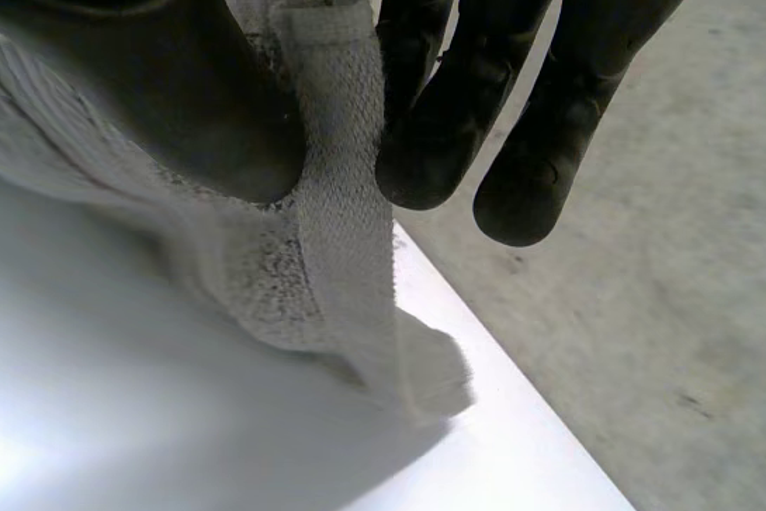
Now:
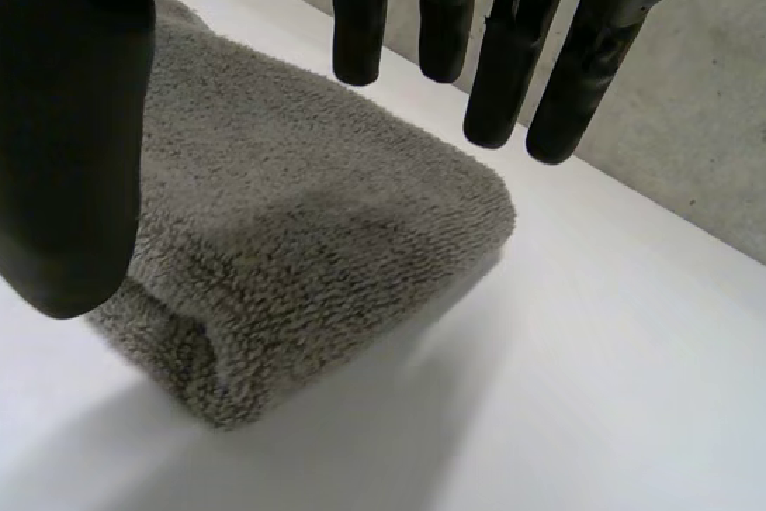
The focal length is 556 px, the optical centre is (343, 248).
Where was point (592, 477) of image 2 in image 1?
out of view
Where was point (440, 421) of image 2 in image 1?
out of view
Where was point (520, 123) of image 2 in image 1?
[463, 301]
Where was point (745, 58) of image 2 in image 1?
[680, 320]
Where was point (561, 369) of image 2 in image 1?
out of view
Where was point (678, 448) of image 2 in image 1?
out of view
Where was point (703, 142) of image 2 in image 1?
[624, 385]
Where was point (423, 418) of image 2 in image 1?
out of view
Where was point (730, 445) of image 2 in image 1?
out of view
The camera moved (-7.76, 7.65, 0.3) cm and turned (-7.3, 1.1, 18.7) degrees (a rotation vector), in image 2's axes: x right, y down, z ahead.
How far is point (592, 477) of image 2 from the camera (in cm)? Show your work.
Same point in image 1: out of view, so can't triangulate
Depth: about 26.9 cm
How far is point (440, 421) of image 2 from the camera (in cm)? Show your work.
Same point in image 1: out of view, so can't triangulate
Depth: about 26.3 cm
